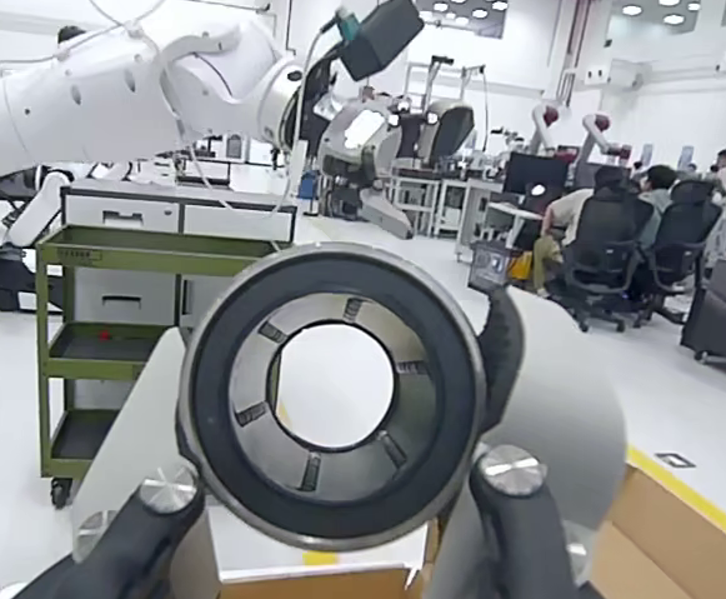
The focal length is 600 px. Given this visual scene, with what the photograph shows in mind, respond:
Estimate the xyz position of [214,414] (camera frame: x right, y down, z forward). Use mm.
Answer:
(-26, 19, 98)

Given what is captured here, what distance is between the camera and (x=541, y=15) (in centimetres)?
624.1

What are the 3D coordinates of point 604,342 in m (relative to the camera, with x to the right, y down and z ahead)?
(1.459, 0.259, 3.753)

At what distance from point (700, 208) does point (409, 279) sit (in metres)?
4.39

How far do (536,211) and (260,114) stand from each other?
13.195 ft

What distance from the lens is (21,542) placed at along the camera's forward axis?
55.62 inches

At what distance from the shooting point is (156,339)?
173.8cm

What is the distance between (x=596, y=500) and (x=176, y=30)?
19.58 inches

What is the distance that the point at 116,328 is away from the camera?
5.775ft

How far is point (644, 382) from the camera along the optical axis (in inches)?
126.27

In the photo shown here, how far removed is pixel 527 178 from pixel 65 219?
138.87 inches

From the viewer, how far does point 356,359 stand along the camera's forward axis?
284.6 centimetres

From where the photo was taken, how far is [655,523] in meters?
0.58

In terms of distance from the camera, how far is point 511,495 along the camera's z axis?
82 millimetres

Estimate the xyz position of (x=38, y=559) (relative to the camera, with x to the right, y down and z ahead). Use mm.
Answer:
(-812, 643, 1367)

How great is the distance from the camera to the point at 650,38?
649.0cm
